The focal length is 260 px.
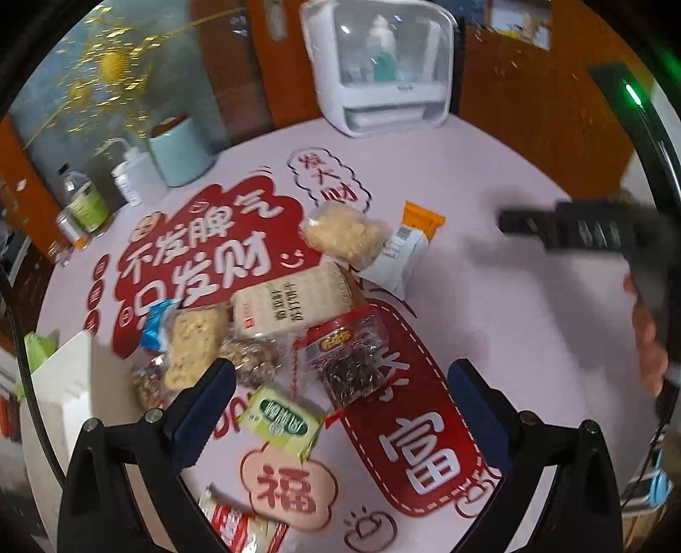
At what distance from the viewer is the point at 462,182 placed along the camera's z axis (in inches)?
13.91

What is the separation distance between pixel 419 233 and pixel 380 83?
1.028 feet

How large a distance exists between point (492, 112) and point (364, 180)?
72.44 inches

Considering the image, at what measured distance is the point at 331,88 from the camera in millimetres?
360

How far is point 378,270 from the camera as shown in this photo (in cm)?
25.7

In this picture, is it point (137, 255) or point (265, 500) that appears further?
point (137, 255)

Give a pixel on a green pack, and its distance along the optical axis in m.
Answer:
[283,421], 0.185 m

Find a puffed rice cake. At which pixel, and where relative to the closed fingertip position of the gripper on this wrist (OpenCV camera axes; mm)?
(344, 231), offset (7, -93, 136)

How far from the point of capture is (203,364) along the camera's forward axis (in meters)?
0.20

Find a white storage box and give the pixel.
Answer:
[55, 383]

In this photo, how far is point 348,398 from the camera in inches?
7.40

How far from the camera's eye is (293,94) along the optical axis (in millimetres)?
472

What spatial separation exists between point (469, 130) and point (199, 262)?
593mm

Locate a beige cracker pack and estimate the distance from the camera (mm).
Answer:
[294, 309], 245 mm

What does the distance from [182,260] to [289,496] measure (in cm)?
31.5

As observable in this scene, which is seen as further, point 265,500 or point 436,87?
point 436,87

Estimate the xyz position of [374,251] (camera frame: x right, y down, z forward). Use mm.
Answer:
(37, -38, 267)

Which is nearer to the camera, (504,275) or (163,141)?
(504,275)

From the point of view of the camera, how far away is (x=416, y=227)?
0.922 feet

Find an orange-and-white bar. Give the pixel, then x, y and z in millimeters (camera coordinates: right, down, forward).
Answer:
(404,246), at (69, -43, 265)

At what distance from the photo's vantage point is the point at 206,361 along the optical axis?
20.3 centimetres

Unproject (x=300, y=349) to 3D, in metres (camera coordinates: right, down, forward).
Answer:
(-0.035, 0.057, 0.236)
